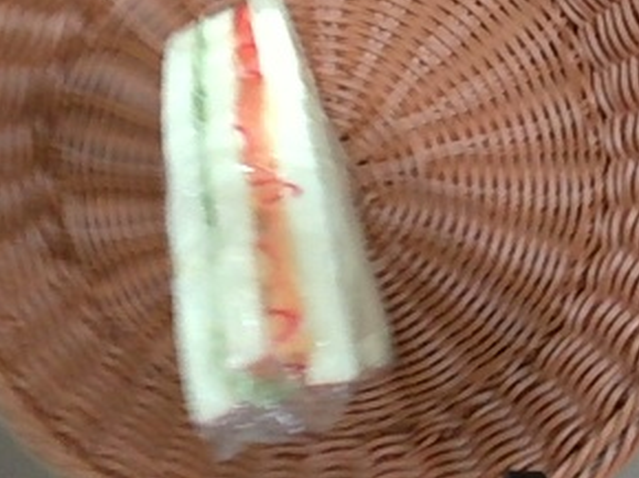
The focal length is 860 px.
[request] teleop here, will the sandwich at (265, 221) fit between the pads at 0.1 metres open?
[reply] yes
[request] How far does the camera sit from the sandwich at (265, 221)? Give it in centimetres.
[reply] Around 25.1 centimetres.
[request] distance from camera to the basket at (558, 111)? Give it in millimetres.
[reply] I'd say 321 millimetres.
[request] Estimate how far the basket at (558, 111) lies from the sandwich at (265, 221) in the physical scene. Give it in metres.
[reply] I'd say 0.133 metres.
